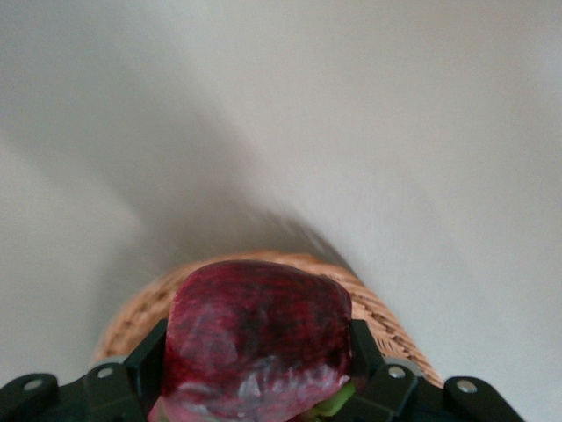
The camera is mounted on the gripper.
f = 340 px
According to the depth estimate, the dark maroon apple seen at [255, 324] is 12 cm from the camera.
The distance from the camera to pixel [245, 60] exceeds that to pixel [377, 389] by 15 cm.
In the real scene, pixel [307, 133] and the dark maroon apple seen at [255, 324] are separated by 19 cm, point to point.
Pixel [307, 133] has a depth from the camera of 27 cm.
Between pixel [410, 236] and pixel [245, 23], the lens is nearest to pixel [245, 23].
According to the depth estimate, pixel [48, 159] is 25 cm from the camera.
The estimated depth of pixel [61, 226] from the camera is 27 cm.
